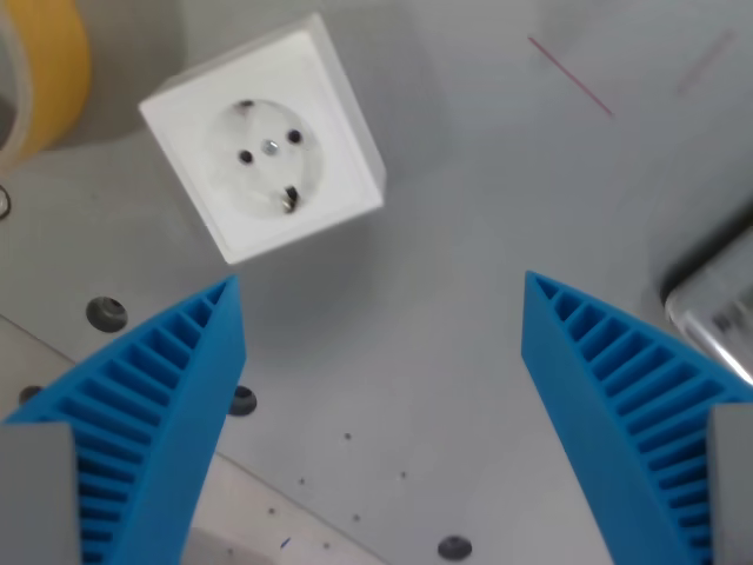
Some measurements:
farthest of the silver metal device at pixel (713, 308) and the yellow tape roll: The silver metal device.
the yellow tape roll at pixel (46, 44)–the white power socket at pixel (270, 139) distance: 77 millimetres.
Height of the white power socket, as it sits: 50 millimetres.
